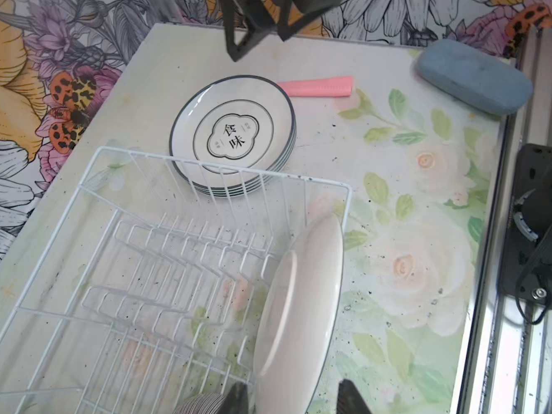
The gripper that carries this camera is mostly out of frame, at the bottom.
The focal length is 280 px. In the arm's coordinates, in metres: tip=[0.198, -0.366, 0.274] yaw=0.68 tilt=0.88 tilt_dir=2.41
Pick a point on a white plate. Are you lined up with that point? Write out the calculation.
White plate: pixel (299, 315)
Spot straight below the gripper: (317, 385)
Gap right in the image ≈ -0.011 m
Gap up in the image ≈ 0.040 m
Image right, in the arm's axes = (cos(yaw), sin(yaw)) = (cos(0.68), sin(0.68)) = (0.778, 0.629)
Image up, in the arm's axes = (-sin(yaw), cos(yaw)) = (-0.629, 0.778)
Move = gap right · image right + gap up · image up = -0.011 · (0.778, 0.629) + 0.040 · (-0.629, 0.778) = (-0.034, 0.024) m
Target = tip + move = (0.198, -0.366) + (-0.034, 0.024) = (0.164, -0.342) m
Length of the move = √((-0.034)² + 0.024²) = 0.042 m
Lined up (within 0.02 m)? 0.042 ≥ 0.02, so no
